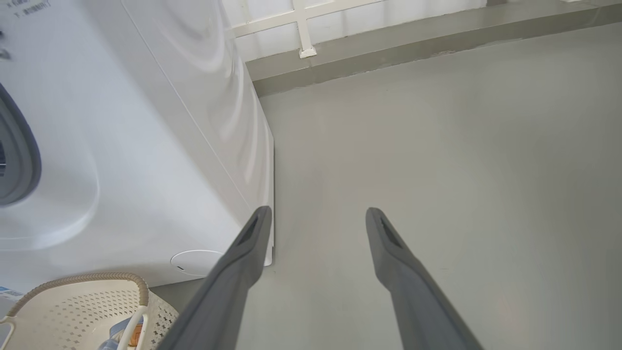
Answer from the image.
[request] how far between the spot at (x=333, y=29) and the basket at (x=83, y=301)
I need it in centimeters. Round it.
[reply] Just about 118 centimeters.
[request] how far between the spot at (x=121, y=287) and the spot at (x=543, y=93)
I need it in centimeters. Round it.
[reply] Just about 107 centimeters.
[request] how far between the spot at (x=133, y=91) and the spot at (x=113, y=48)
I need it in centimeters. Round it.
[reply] Just about 3 centimeters.
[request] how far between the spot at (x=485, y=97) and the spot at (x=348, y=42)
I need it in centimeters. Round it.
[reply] Just about 59 centimeters.
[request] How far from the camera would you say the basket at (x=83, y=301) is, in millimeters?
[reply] Maybe 421 millimeters.
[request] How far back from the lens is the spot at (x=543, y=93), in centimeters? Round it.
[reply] Roughly 63 centimeters from the viewpoint.
